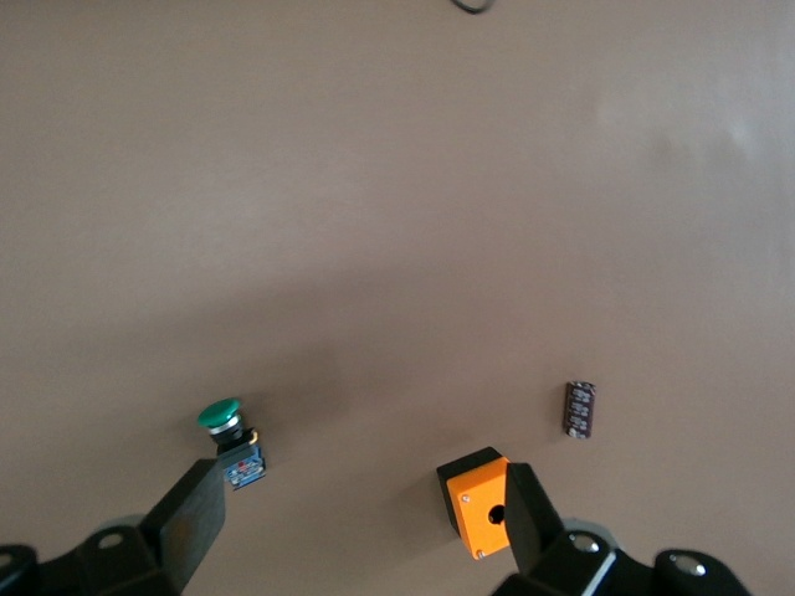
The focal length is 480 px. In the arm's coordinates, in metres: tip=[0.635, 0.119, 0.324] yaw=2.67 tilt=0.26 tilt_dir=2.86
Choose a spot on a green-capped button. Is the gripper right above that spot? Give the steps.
Green-capped button: pixel (221, 410)
Spot straight below the gripper: (302, 339)
Offset right in the picture ≈ -0.077 m
Offset up in the picture ≈ -0.062 m
Picture right, in the arm's axes = (cos(yaw), sin(yaw)) = (cos(2.67), sin(2.67)) = (-0.891, 0.454)
Picture up, in the arm's axes = (-sin(yaw), cos(yaw)) = (-0.454, -0.891)
Move = offset right × picture right + offset up × picture up = -0.077 × (-0.891, 0.454) + (-0.062) × (-0.454, -0.891) = (0.097, 0.020) m
Target = tip + move = (0.635, 0.119) + (0.097, 0.020) = (0.732, 0.139) m
Length of the move = √(0.097² + 0.020²) = 0.099 m
Lined up (within 0.02 m)? 0.099 ≥ 0.02, so no
